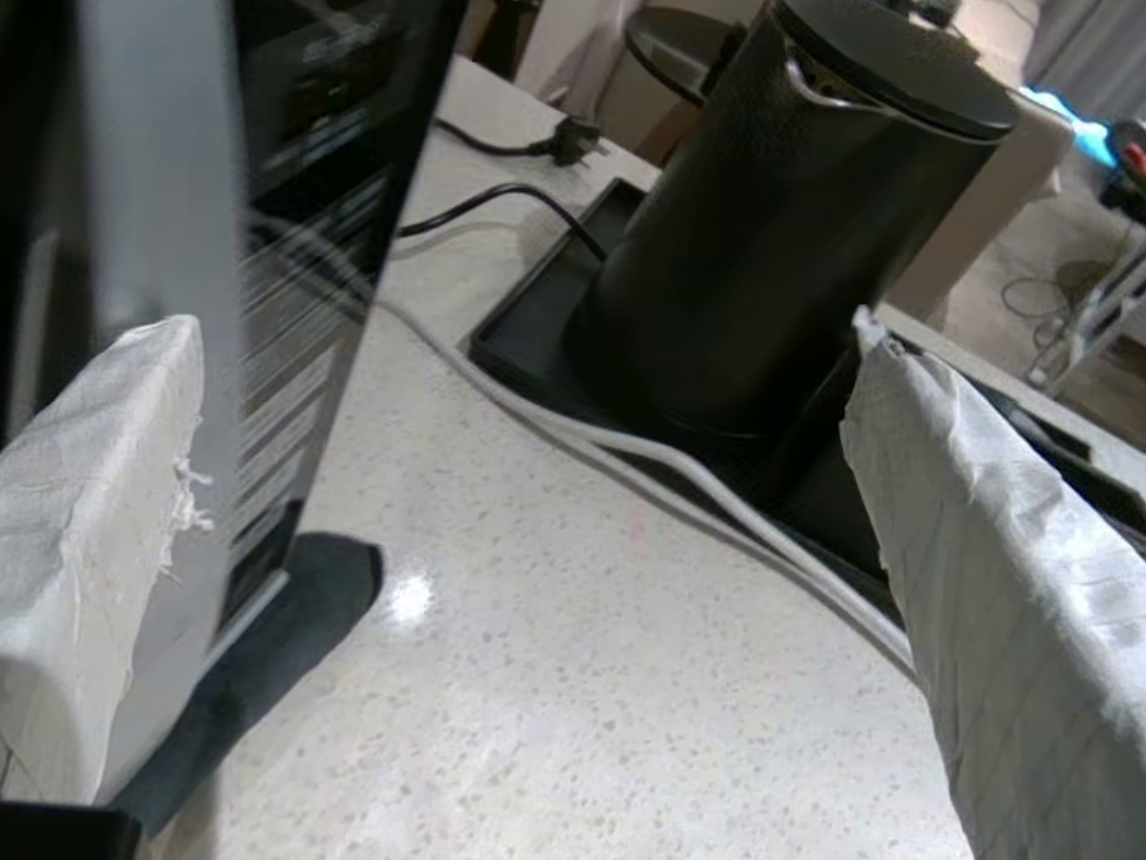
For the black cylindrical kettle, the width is 11 cm.
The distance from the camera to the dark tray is 54 cm.
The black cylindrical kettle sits 42 cm from the camera.
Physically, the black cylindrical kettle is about 22 cm in length.
